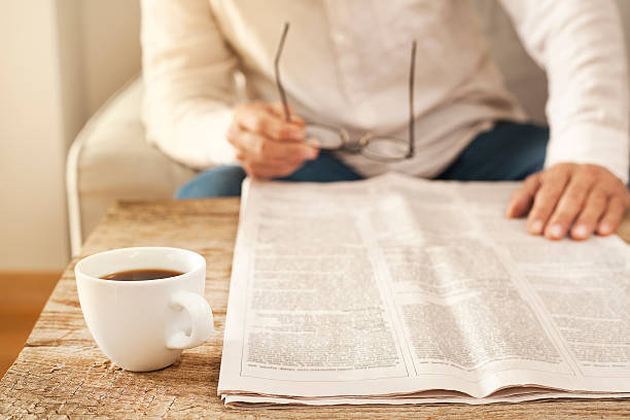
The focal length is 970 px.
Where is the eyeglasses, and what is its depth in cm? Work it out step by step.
Position in the image: (343, 136)
Endpoints: (276, 84), (413, 150)
Apparent span = sqrt((413 - 276)^2 + (150 - 84)^2) = 152 px
True span ≈ 16.9 cm
Distance = focal length * true span / apparent span = 970 * 16.9 / 152 = 107.8 cm
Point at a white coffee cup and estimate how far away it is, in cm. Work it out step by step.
Position in the image: (144, 306)
Endpoints: (77, 288), (212, 323)
Apparent span = sqrt((212 - 77)^2 + (323 - 288)^2) = 139 px
True span ≈ 9.2 cm
Distance = focal length * true span / apparent span = 970 * 9.2 / 139 = 64.2 cm
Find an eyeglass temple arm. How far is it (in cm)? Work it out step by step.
Position in the image: (412, 103)
Endpoints: (411, 156), (414, 39)
Apparent span = sqrt((414 - 411)^2 + (156 - 39)^2) = 117 px
True span ≈ 12.1 cm
Distance = focal length * true span / apparent span = 970 * 12.1 / 117 = 100.3 cm
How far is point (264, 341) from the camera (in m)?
0.679
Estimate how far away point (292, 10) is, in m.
1.092
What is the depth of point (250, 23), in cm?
110.2
